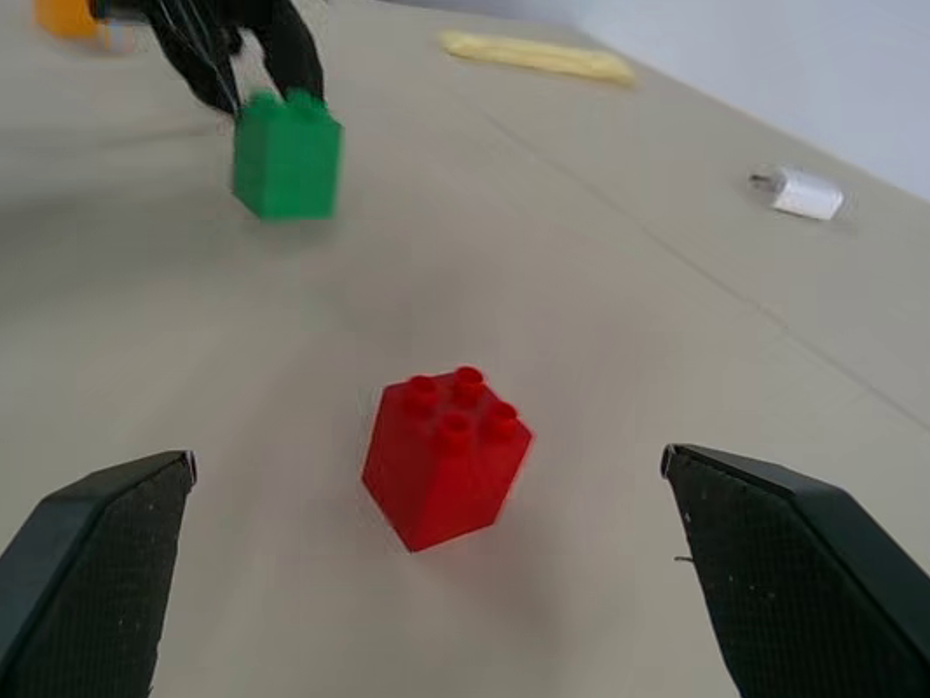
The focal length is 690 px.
As the camera sees it, on which side, right or left, is the red cube at pixel column 449, row 445 free to be touched without a sideways swipe also catching the green cube at pixel column 285, row 140? Answer: Right.
If a depth map placed the red cube at pixel column 449, row 445 at the distance where the green cube at pixel column 285, row 140 really is, would the mapped distance for the red cube at pixel column 449, row 445 be too high or too low? Answer: Too high.
If I drag the green cube at pixel column 285, row 140 straight toward the red cube at pixel column 449, row 445, which way does it move in the image, right or left? Answer: Right.
